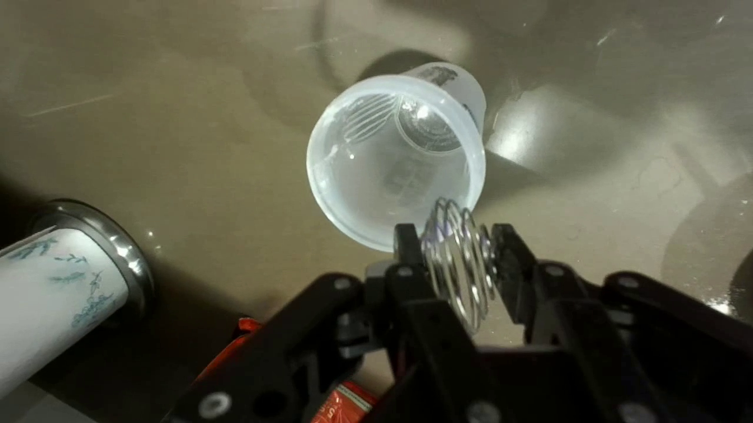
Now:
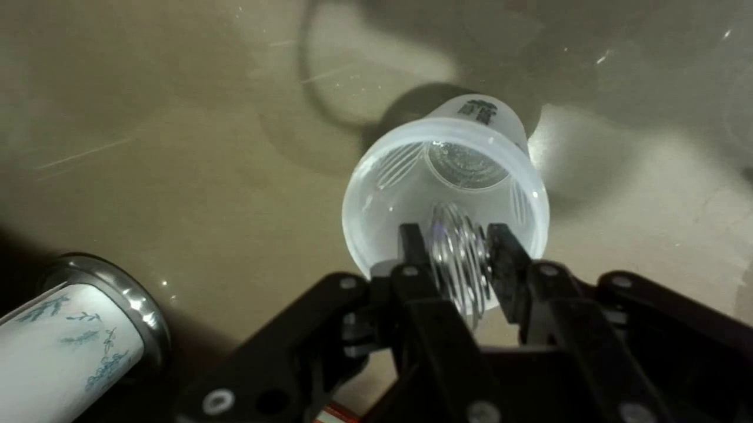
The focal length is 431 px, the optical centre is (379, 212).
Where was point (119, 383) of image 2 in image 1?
[104, 326]
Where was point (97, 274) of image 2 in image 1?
[86, 219]
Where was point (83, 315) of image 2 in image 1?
[71, 256]
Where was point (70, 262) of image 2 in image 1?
[59, 207]
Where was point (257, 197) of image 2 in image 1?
[240, 151]
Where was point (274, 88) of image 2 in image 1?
[258, 46]
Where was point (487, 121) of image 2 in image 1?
[441, 84]
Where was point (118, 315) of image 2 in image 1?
[104, 259]
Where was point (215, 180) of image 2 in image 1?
[200, 133]
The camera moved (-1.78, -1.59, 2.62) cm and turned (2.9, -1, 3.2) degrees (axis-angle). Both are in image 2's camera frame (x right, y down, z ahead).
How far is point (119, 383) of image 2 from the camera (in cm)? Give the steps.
Match in image 1: (104, 326)
Lens distortion: small
Without the rotation = (104, 326) rotated by (-2.9, 1, -3.2) degrees = (118, 363)
Parallax in y = 363 - 383 = -20 px
Pixels from centre = 363 - 212 = 151 px
Depth = (focal length * move down - pixels from centre * move ahead) / parallax = (431 * (-1.59) - 151 * 2.62) / (-20) = (-685.29 - 395.62) / (-20) = -1080.91 / (-20) = 54.0 cm
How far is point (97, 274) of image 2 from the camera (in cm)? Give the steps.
Match in image 1: (86, 219)
Lens distortion: small
Without the rotation = (86, 219) rotated by (-2.9, 1, -3.2) degrees = (97, 257)
Parallax in y = 257 - 274 = -17 px
Pixels from centre = 257 - 212 = 45 px
Depth = (focal length * move down - pixels from centre * move ahead) / parallax = (431 * (-1.59) - 45 * 2.62) / (-17) = (-685.29 - 117.9) / (-17) = -803.19 / (-17) = 47.2 cm
